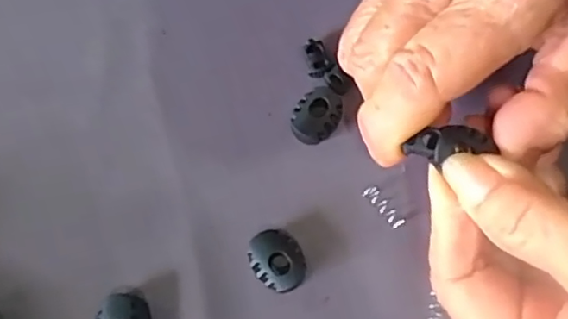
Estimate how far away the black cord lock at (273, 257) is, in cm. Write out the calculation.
Opposite edges: (277, 229), (277, 293)
Actual size ≈ 2.3 cm
Size in pixels = 293 − 229 = 64 px
Focal length ≈ 580 px
Depth = focal length × actual size / size in pixels = 580 × 2.3 / 64 = 20.8 cm
